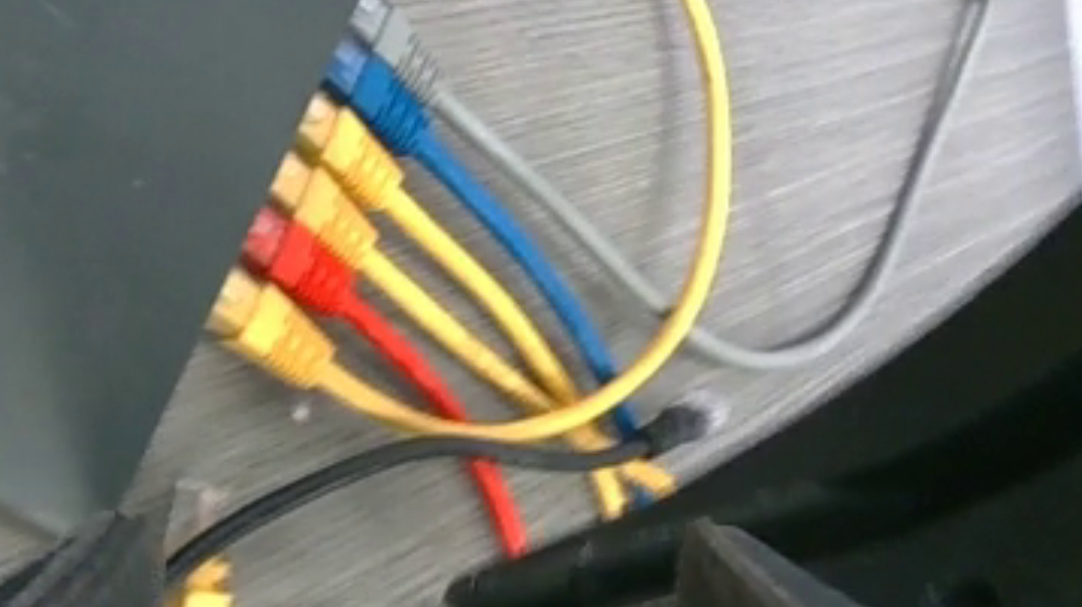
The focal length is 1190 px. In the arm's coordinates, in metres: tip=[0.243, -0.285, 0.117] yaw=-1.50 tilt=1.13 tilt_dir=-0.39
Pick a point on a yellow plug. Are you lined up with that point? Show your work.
Yellow plug: at (336, 137)
Where the gripper would land if lowered straight down: (49, 531)
Offset right in the image ≈ 0.052 m
Offset up in the image ≈ 0.082 m
Image right, in the arm's axes = (cos(yaw), sin(yaw)) = (cos(-1.50), sin(-1.50)) = (0.071, -0.997)
Image up, in the arm's axes = (-sin(yaw), cos(yaw)) = (0.997, 0.071)
Move = offset right × image right + offset up × image up = 0.052 × (0.071, -0.997) + 0.082 × (0.997, 0.071) = (0.085, -0.046) m
Goal = tip + move = (0.243, -0.285) + (0.085, -0.046) = (0.328, -0.331) m
Distance to move = √(0.085² + (-0.046)²) = 0.097 m
Lined up (within 0.02 m)? 0.097 ≥ 0.02, so no
